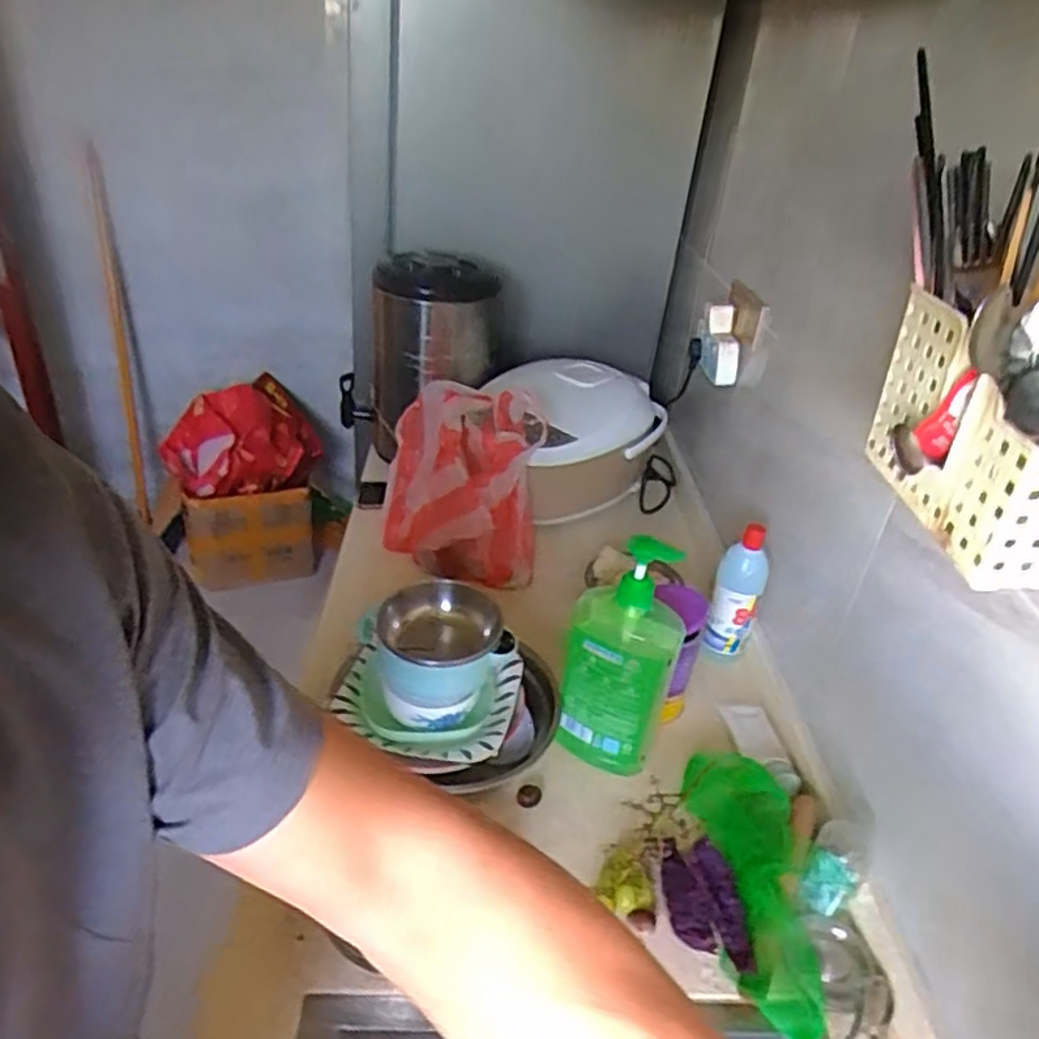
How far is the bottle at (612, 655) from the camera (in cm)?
80.8
